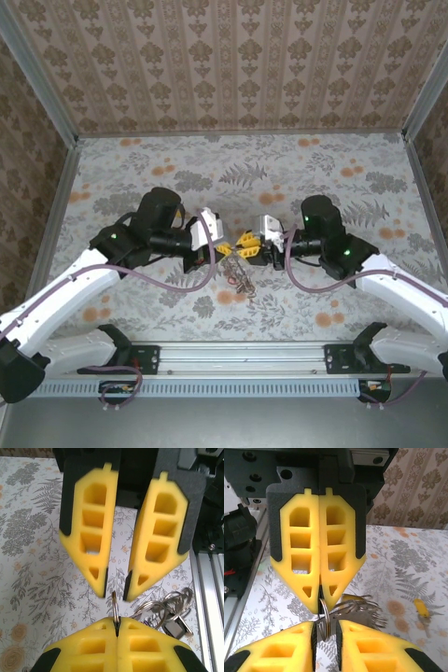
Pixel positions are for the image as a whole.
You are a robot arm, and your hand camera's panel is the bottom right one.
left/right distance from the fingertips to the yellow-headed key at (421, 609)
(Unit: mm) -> right: 213 mm
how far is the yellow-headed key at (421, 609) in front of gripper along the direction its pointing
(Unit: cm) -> 24.2 cm
